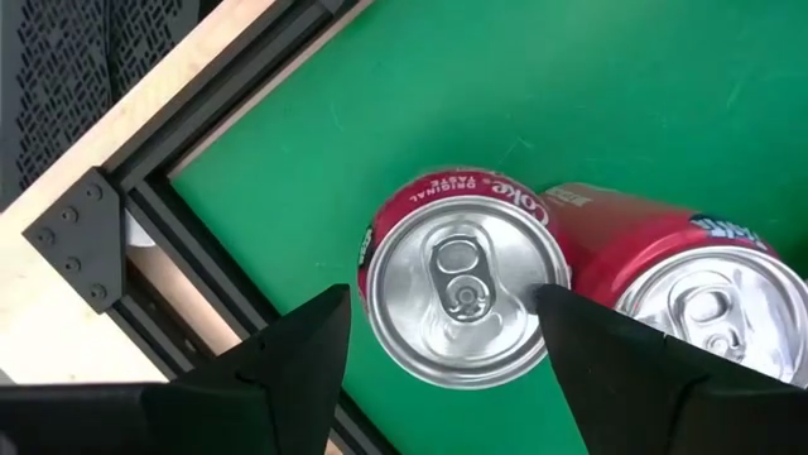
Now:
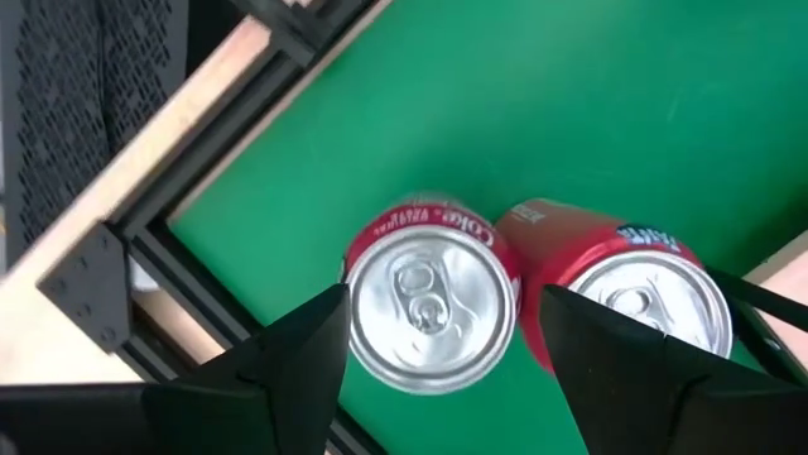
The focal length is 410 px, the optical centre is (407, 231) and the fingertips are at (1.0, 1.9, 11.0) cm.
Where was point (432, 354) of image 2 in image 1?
[467, 345]
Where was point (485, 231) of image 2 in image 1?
[539, 208]
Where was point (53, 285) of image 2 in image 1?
[41, 233]
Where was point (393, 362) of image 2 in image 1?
[421, 351]
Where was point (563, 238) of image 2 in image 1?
[622, 225]
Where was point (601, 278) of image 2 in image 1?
[671, 274]
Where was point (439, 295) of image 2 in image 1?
[482, 277]
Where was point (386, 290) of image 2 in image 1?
[420, 267]
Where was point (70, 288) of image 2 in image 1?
[59, 239]
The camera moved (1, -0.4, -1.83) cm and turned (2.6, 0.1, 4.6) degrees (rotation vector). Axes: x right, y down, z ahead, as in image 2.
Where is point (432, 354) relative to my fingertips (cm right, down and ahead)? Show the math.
Same point in image 1: (467, 345)
Lens distortion: small
Without the rotation = (467, 345) rotated by (-2.6, -0.1, -4.6) degrees = (477, 360)
Disparity in x = 477 − 432 = 45 px
Pixels from centre = 477 − 407 = 70 px
Depth = (focal length × move right − pixels from centre × move ahead) / disparity = (410 × 1 − 70 × (-1.83)) / 45 = (410 − (-128.1)) / 45 = 538.1 / 45 = 12.0 cm
Right of the camera = (x − centre x) × depth / focal length = (432 − 407) × 12.0 / 410 = 0.7 cm
Down from the camera = (y − centre y) × depth / focal length = (354 − 231) × 12.0 / 410 = 3.6 cm
Offset = (right, down, depth) − fingertips = (0.7, 3.6, 12.0) − (1.0, 1.9, 11.0) = (-0.3, 1.7, 1.0) cm
Between the fingers? no
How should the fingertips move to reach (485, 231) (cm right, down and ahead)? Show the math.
Same point in image 1: (539, 208)
Lens distortion: small
Without the rotation = (539, 208) rotated by (-2.6, -0.1, -4.6) degrees = (536, 216)
Disparity in x = 536 − 485 = 51 px
Pixels from centre = 536 − 407 = 129 px
Depth = (focal length × move right − pixels from centre × move ahead) / disparity = (410 × 1 − 129 × (-1.83)) / 51 = (410 − (-236.07)) / 51 = 646.07 / 51 = 12.7 cm
Right of the camera = (x − centre x) × depth / focal length = (485 − 407) × 12.7 / 410 = 2.4 cm
Down from the camera = (y − centre y) × depth / focal length = (231 − 231) × 12.7 / 410 = 0.0 cm
Offset = (right, down, depth) − fingertips = (2.4, 0.0, 12.7) − (1.0, 1.9, 11.0) = (1.4, -1.9, 1.7) cm
Between the fingers? no
